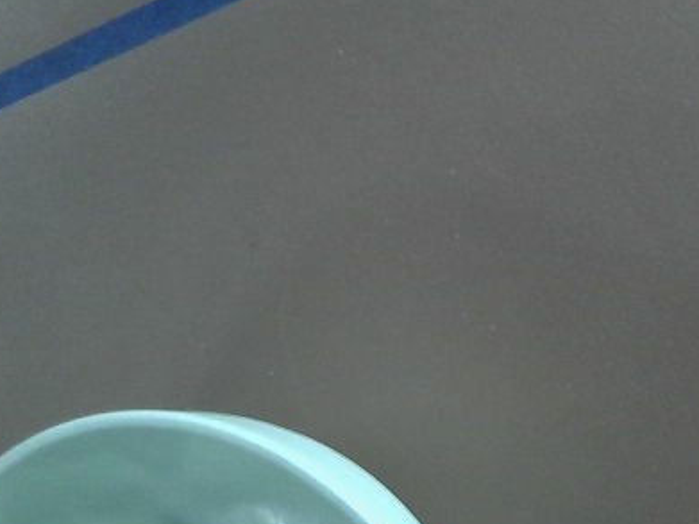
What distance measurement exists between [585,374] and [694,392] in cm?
2.4

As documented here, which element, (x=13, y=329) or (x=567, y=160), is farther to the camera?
(x=13, y=329)

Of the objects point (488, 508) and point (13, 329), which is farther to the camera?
point (13, 329)

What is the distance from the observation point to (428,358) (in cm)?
20.2

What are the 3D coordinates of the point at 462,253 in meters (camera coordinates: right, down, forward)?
(0.027, -0.002, 0.199)

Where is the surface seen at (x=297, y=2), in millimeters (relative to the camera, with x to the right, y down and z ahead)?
(-13, -66, 213)

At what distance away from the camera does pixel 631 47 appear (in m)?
0.183

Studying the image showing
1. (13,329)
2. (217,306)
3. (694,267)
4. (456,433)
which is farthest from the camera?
(13,329)

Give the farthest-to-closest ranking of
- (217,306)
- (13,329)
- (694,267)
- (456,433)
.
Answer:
(13,329) > (217,306) > (456,433) > (694,267)

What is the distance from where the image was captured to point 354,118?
208mm

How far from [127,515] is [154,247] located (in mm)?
70

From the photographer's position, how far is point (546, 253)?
7.53 inches

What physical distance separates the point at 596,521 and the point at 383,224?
0.284ft

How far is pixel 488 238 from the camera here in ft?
0.643

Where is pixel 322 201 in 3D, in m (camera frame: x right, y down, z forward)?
(-0.007, -0.016, 0.212)

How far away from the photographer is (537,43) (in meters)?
0.191

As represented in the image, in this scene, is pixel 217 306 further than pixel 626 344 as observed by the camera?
Yes

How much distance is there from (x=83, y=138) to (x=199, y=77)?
0.132 feet

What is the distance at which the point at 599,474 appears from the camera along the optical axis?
0.616 feet

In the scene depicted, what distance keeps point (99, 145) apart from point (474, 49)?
0.109 meters

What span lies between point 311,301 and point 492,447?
0.191 feet

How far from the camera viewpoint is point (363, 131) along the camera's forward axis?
207mm

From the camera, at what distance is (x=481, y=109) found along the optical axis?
7.72 inches
